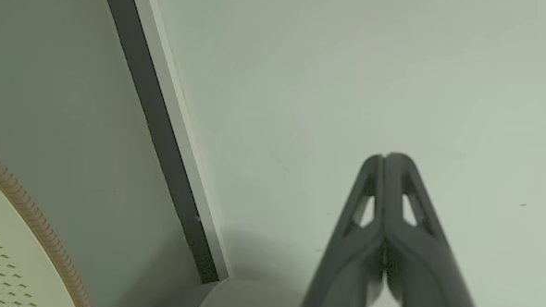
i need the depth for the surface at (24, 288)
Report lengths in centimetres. about 48.0cm
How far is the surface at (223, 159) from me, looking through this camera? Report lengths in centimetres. about 70.2cm
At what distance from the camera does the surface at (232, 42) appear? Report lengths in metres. about 0.605m
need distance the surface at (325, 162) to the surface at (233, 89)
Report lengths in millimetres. about 158mm
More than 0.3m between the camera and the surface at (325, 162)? yes
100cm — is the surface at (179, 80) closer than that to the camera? yes
